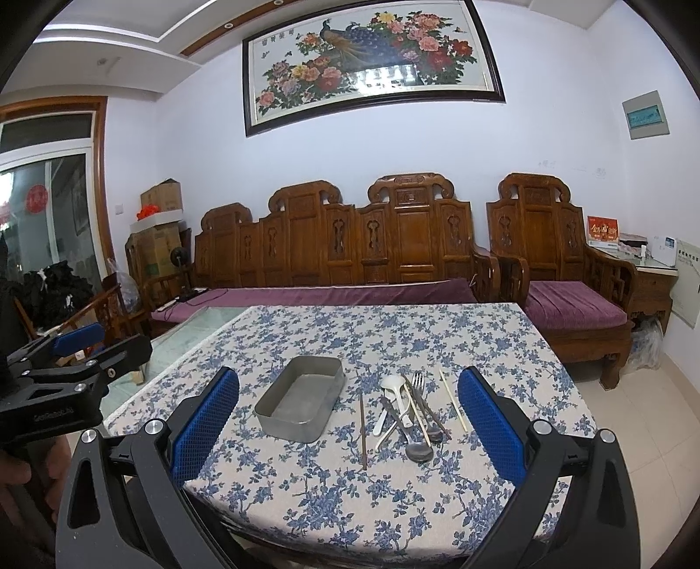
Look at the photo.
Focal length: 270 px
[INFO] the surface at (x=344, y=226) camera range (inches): 65
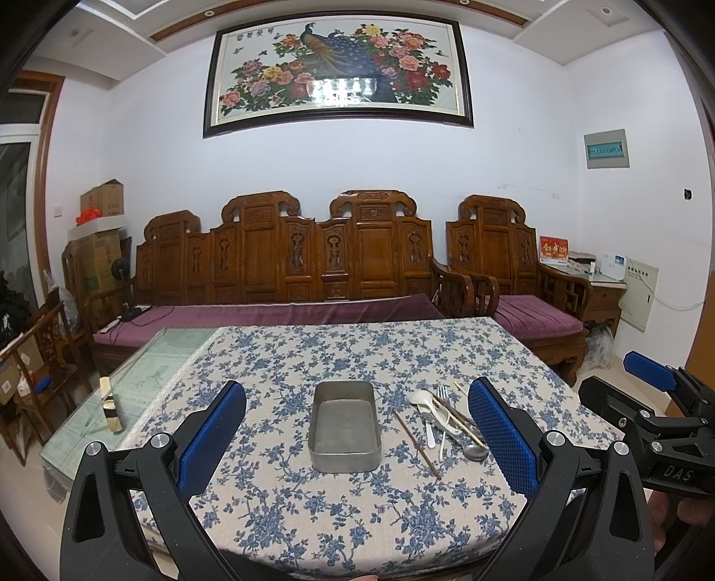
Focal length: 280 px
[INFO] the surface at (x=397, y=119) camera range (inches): 57
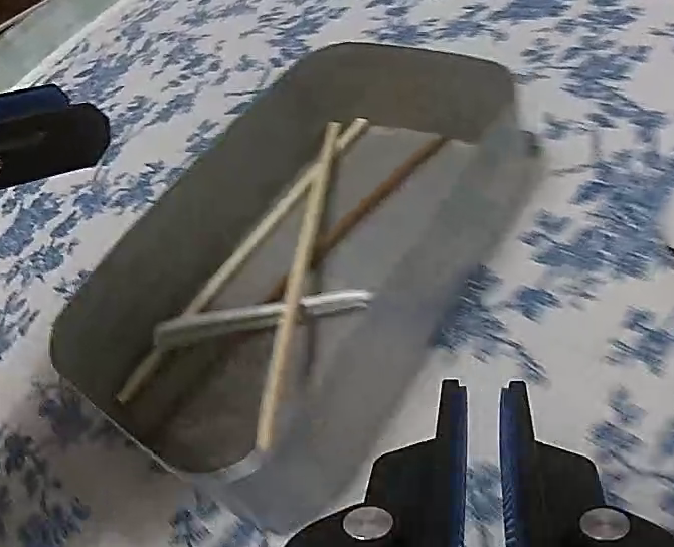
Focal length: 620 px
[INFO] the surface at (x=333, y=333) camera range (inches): 10
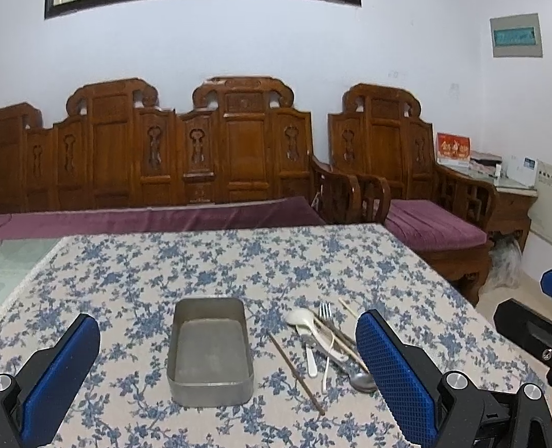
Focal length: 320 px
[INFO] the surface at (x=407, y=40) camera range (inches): 63
